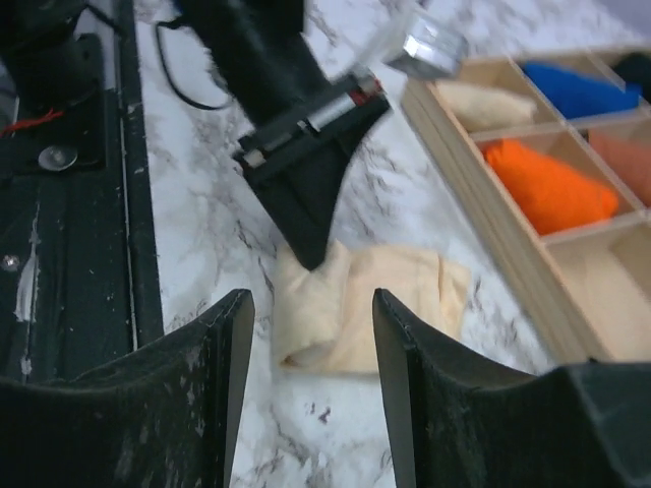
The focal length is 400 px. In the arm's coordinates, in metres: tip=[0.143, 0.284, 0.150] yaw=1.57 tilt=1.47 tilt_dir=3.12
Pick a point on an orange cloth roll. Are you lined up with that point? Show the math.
Orange cloth roll: at (556, 197)
Going straight down, the gripper lands at: (289, 393)
Error right in the image ≈ 0.207 m
Error up in the image ≈ 0.145 m
Image right, in the arm's axes = (cos(yaw), sin(yaw)) = (cos(1.57), sin(1.57)) = (0.001, 1.000)
Image up, in the arm's axes = (-sin(yaw), cos(yaw)) = (-1.000, 0.001)
Move = error right × image right + error up × image up = 0.207 × (0.001, 1.000) + 0.145 × (-1.000, 0.001) = (-0.145, 0.207) m
Goal = tip + move = (0.143, 0.284) + (-0.145, 0.207) = (-0.002, 0.491) m
Distance to move = √((-0.145)² + 0.207²) = 0.253 m
Lined up (within 0.02 m)? 0.253 ≥ 0.02, so no
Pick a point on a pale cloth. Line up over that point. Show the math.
Pale cloth: at (323, 305)
Going straight down, the gripper lands at: (289, 393)
Error right in the image ≈ 0.016 m
Error up in the image ≈ 0.042 m
Image right, in the arm's axes = (cos(yaw), sin(yaw)) = (cos(1.57), sin(1.57)) = (0.001, 1.000)
Image up, in the arm's axes = (-sin(yaw), cos(yaw)) = (-1.000, 0.001)
Move = error right × image right + error up × image up = 0.016 × (0.001, 1.000) + 0.042 × (-1.000, 0.001) = (-0.042, 0.016) m
Goal = tip + move = (0.143, 0.284) + (-0.042, 0.016) = (0.101, 0.300) m
Distance to move = √((-0.042)² + 0.016²) = 0.045 m
Lined up before moving (within 0.02 m)? 0.045 ≥ 0.02, so no
